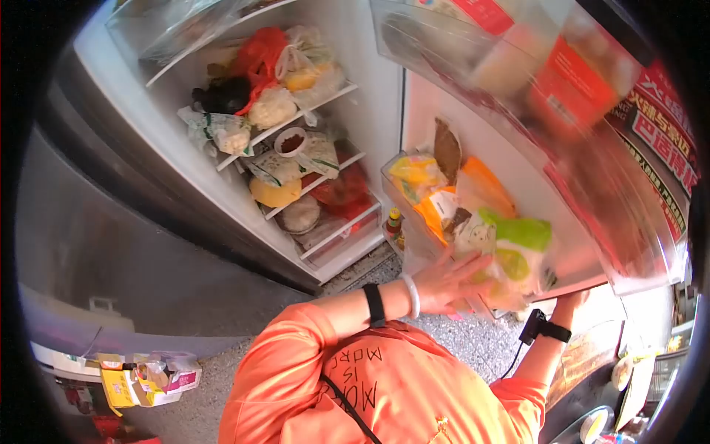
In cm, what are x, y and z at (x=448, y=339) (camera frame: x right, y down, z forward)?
(49.3, 58.7, 112.5)

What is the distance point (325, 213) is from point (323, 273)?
1.218 ft

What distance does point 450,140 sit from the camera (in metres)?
0.394

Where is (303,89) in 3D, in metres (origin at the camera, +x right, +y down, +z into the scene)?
(-0.149, -0.382, 0.491)

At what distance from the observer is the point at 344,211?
1.026 m

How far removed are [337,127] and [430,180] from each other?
546 mm

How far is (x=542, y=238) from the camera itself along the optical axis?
0.782 ft

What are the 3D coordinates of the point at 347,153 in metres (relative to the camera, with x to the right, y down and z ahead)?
(-0.052, -0.309, 0.817)

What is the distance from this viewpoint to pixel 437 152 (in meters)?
0.454

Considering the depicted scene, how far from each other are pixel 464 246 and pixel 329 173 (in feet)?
1.768

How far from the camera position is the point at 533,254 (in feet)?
0.820

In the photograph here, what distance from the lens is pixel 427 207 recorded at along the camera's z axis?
445 millimetres

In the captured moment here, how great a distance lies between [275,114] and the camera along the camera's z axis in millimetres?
480

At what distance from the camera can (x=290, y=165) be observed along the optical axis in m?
0.720

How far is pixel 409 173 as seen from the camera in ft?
1.485
